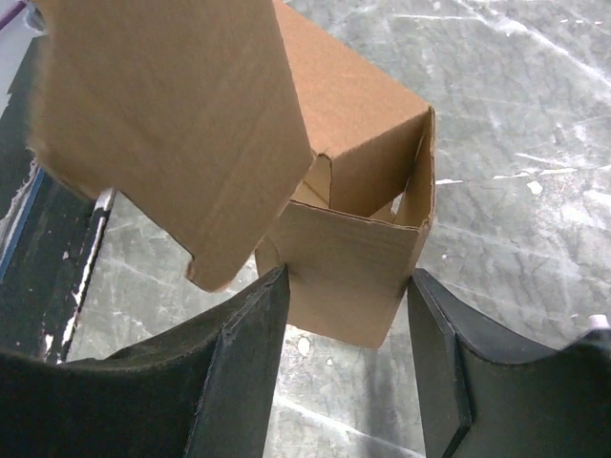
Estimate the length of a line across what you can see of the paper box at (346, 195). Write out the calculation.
Actual size ~ 11.4 cm
Opposite edges: (335, 338), (358, 55)
Size in pixels = sqrt((358 - 335)**2 + (338 - 55)**2) = 284 px
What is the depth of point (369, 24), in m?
0.292
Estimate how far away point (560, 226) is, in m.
0.203
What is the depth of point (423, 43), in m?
0.275
